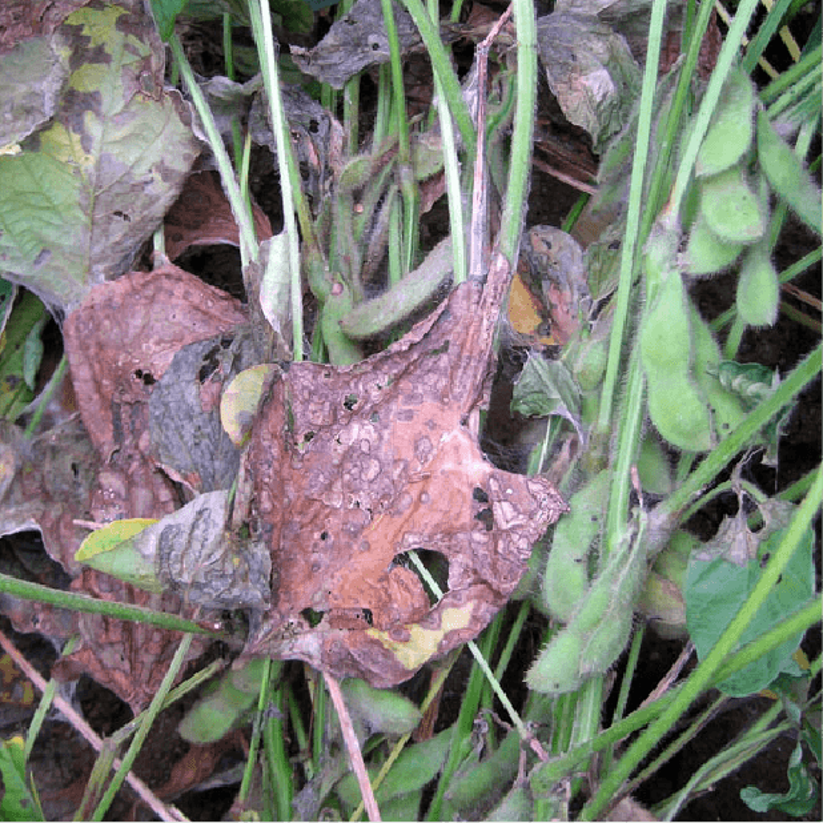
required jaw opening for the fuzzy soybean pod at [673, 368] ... 0.5 inches
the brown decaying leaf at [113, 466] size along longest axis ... 4.7 inches
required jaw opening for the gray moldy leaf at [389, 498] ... 3.2 inches
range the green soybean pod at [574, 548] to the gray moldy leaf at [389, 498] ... 2.0 inches
